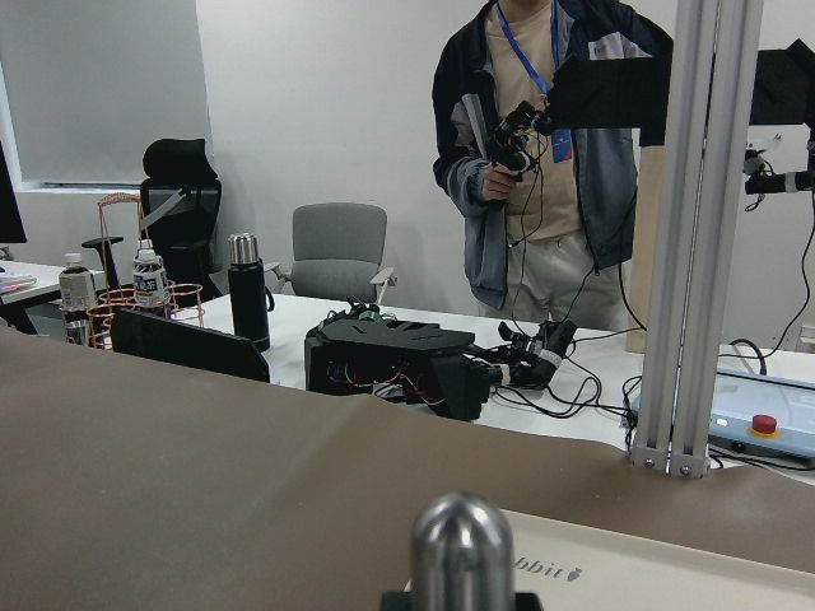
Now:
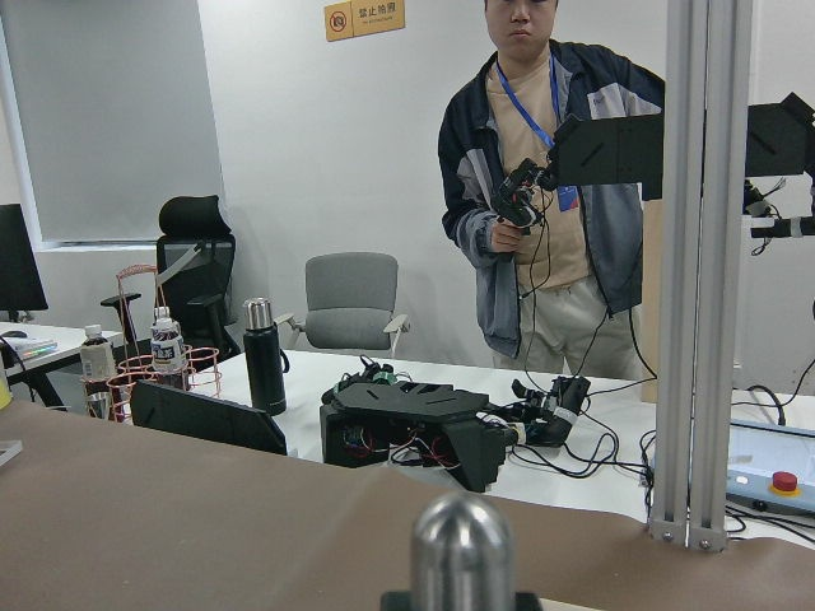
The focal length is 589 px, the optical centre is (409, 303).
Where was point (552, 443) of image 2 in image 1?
[535, 386]
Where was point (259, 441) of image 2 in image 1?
[242, 369]
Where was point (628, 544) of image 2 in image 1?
[609, 469]
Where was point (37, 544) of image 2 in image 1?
[12, 455]
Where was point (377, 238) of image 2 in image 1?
[367, 190]
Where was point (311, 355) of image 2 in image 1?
[296, 299]
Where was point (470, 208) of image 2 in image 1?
[462, 155]
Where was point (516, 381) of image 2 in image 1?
[502, 323]
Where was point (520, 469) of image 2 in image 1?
[503, 408]
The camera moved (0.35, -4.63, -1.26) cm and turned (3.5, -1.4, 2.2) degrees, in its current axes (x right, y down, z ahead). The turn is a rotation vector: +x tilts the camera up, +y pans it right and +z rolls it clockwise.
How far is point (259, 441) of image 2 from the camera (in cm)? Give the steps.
Match in image 1: (242, 369)
Lens distortion: small
Without the rotation = (242, 369) rotated by (-3.5, 1.4, -2.2) degrees = (259, 411)
Disparity in y = 411 − 441 = -30 px
Pixels from centre = 411 − 303 = 108 px
Depth = (focal length × move down − pixels from centre × move ahead) ÷ disparity = (589 × (-4.63) − 108 × (-1.26)) ÷ (-30) = (-2727.07 − (-136.08)) ÷ (-30) = -2590.99 ÷ (-30) = 86.4 cm
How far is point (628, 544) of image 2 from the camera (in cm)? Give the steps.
Match in image 1: (609, 469)
Lens distortion: small
Without the rotation = (609, 469) rotated by (-3.5, 1.4, -2.2) degrees = (636, 502)
Disparity in y = 502 − 544 = -42 px
Pixels from centre = 502 − 303 = 199 px
Depth = (focal length × move down − pixels from centre × move ahead) ÷ disparity = (589 × (-4.63) − 199 × (-1.26)) ÷ (-42) = (-2727.07 − (-250.74)) ÷ (-42) = -2476.33 ÷ (-42) = 59.0 cm
